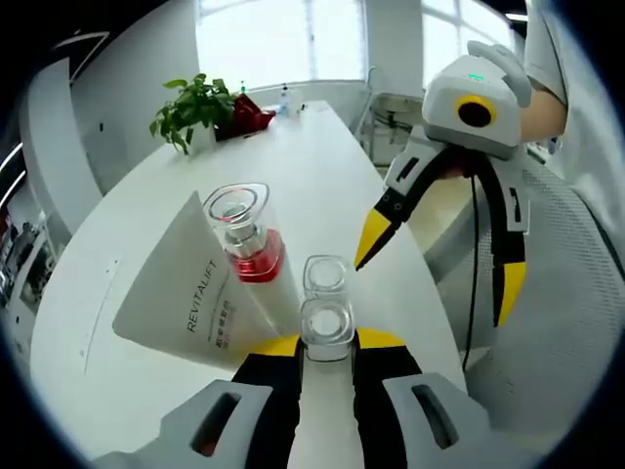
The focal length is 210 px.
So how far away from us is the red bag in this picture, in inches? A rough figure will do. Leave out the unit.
30
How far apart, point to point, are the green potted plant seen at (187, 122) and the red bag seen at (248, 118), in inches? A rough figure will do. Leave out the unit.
11
